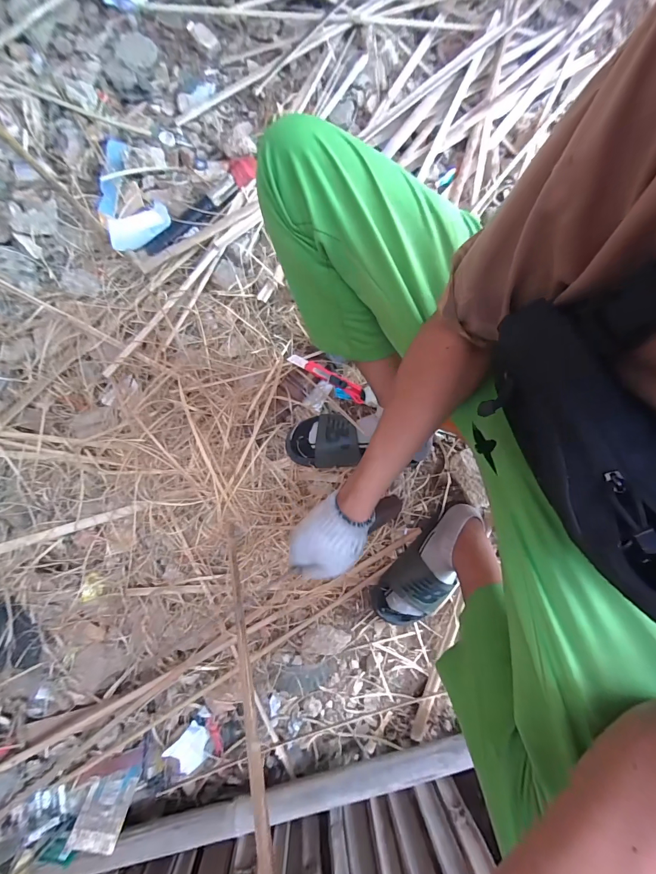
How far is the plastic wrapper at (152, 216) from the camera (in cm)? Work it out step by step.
Edge pixels: (108, 139), (165, 230)
Actual span parallel to the image plane ~ 23.4 cm
Span in pixels = sqrt((165 - 108)**2 + (230 - 139)**2) = 107 px
Focal length ~ 340 px
Distance from the camera = focal length * actual span / span in pixels = 340 * 23.4 / 107 = 74.4 cm
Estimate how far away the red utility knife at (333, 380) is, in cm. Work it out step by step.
Edge pixels: (287, 359), (367, 404)
Actual span parallel to the image plane ~ 19.3 cm
Span in pixels = sqrt((367 - 287)**2 + (404 - 359)**2) = 92 px
Distance from the camera = focal length * actual span / span in pixels = 340 * 19.3 / 92 = 71.3 cm
